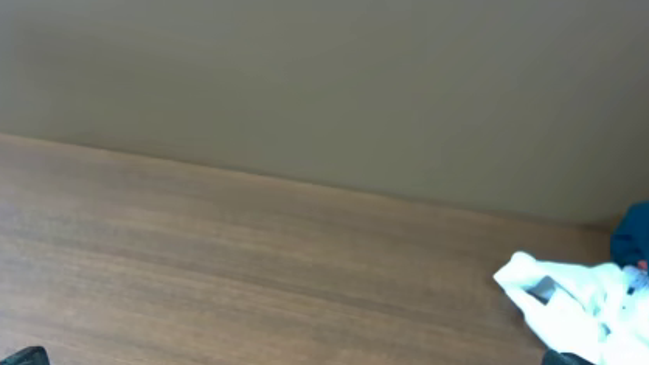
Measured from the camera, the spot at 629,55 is 51.6 centimeters away.
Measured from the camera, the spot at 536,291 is 44.8 centimeters away.
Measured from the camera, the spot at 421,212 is 59.8 centimeters away.
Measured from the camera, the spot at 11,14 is 60.5 centimeters away.
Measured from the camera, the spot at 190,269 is 44.2 centimeters away.
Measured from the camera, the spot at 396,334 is 39.4 centimeters away.
